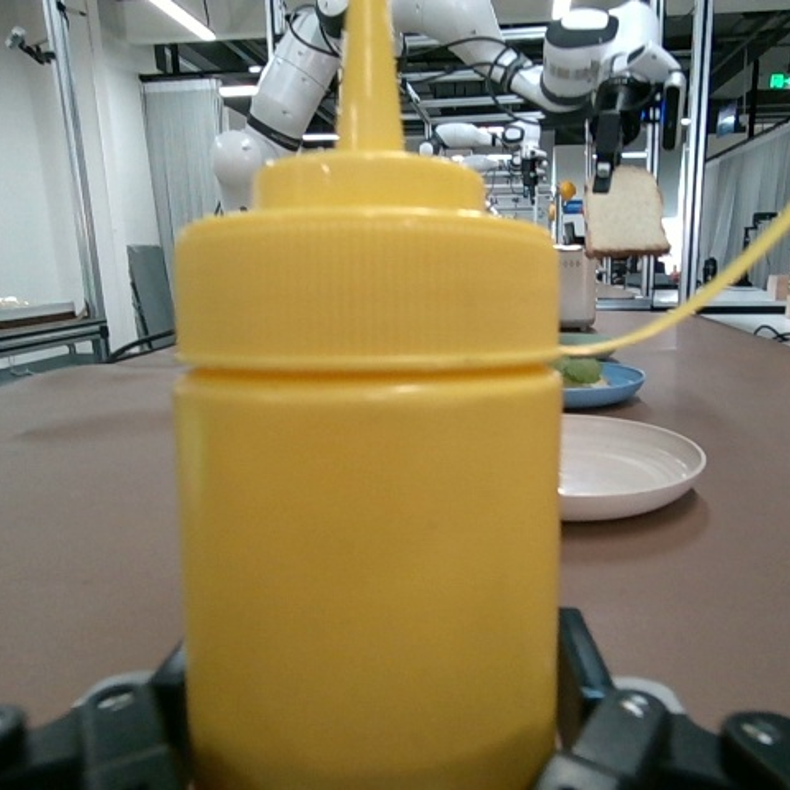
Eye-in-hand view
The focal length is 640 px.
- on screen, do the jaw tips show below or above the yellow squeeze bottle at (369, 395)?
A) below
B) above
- A
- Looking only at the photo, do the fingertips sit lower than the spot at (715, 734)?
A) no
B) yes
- A
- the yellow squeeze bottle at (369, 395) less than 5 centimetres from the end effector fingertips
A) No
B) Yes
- A
